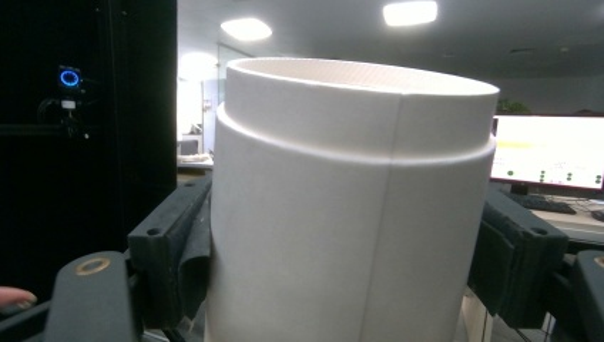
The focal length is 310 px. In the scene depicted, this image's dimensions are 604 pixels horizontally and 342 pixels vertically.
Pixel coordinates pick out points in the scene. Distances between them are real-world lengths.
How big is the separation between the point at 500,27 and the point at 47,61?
462.9 centimetres

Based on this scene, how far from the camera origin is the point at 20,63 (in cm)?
112.9

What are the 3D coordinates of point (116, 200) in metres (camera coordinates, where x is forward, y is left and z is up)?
(1.359, 0.817, -0.129)

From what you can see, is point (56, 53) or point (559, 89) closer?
point (56, 53)

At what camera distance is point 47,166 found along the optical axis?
1.232 metres

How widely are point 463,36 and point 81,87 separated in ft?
14.987

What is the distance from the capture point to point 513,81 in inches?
200.56

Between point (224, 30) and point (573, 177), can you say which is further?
point (224, 30)

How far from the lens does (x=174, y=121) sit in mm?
1320

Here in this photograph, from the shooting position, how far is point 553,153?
5.028 ft

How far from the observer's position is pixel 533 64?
4.878 m

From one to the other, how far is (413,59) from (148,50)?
485.9 cm

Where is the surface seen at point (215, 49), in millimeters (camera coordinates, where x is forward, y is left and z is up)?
(4837, 1339, 1910)

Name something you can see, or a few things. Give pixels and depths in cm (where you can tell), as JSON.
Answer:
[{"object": "lit monitor", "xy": [547, 153], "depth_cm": 154.2}, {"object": "single white cup", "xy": [349, 214]}]

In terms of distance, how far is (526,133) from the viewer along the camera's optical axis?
1578 mm

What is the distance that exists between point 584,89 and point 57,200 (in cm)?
648.2

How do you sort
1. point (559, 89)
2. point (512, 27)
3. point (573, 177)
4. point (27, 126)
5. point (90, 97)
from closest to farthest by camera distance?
point (27, 126)
point (90, 97)
point (573, 177)
point (512, 27)
point (559, 89)

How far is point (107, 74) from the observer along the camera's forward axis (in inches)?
51.95
